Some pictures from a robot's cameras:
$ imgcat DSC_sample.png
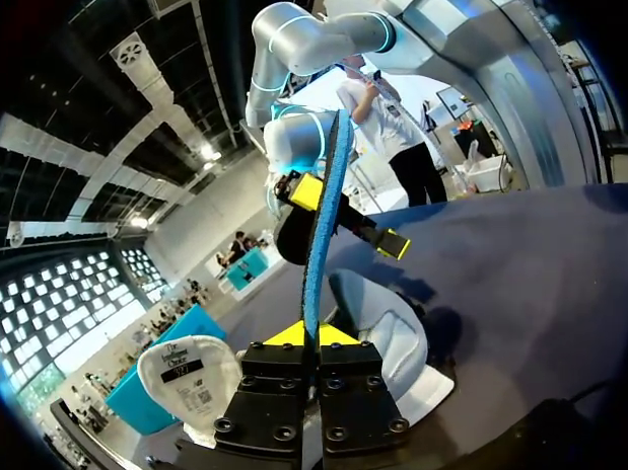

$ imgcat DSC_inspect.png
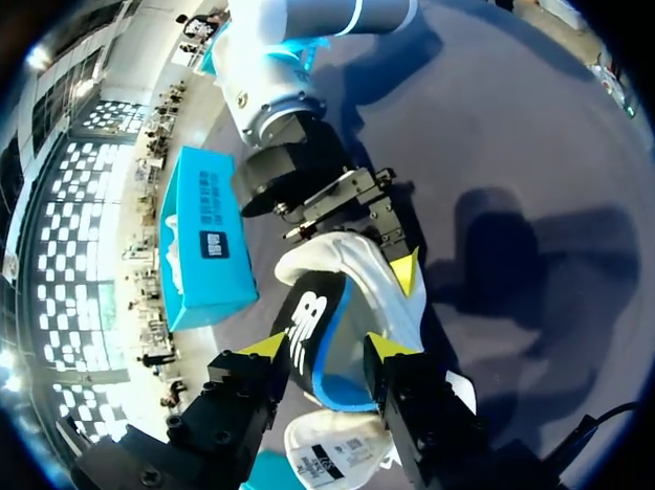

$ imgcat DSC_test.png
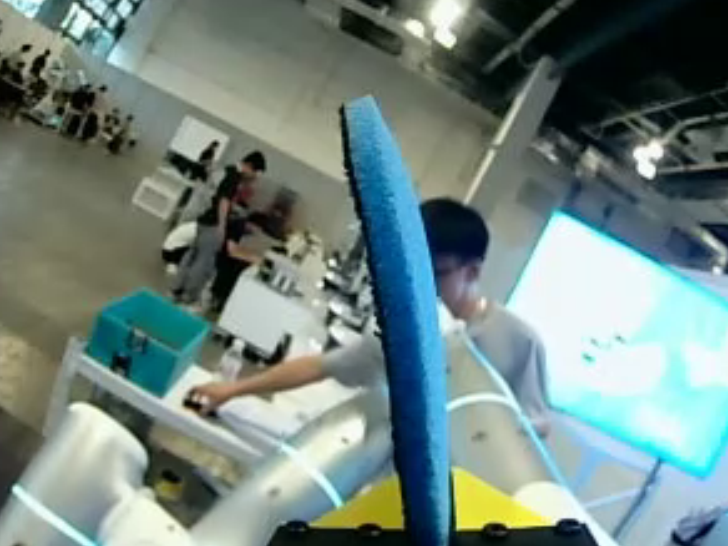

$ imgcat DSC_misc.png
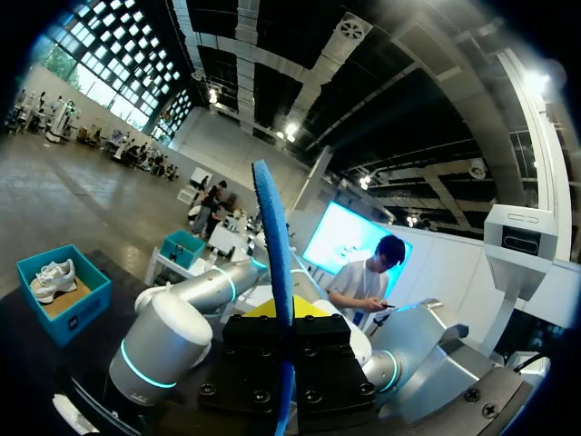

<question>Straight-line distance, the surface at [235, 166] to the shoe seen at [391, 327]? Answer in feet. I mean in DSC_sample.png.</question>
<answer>Around 23.0 ft, point to point.</answer>
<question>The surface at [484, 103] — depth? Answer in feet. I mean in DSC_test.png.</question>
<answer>It's roughly 24.4 ft from the lens.</answer>
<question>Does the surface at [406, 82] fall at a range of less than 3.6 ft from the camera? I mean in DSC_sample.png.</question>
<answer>no</answer>
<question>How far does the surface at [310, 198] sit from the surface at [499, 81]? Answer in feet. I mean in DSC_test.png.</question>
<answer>Roughly 10.7 ft in a straight line.</answer>
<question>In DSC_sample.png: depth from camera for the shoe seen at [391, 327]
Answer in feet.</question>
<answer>It's about 0.4 ft away.</answer>
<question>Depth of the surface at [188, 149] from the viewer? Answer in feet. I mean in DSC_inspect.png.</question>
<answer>I'd estimate 1.3 ft.</answer>
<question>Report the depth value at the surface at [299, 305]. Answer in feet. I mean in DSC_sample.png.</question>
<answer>It's about 1.5 ft away.</answer>
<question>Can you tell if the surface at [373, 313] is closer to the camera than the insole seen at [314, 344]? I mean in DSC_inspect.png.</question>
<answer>no</answer>
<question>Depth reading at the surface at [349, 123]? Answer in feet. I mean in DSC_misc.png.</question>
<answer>The camera is 16.1 ft from the surface at [349, 123].</answer>
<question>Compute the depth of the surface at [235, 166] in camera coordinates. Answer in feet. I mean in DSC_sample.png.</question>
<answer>I'd say 20.6 ft.</answer>
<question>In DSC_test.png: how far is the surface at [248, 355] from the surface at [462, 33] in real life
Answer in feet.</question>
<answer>Close to 18.0 ft.</answer>
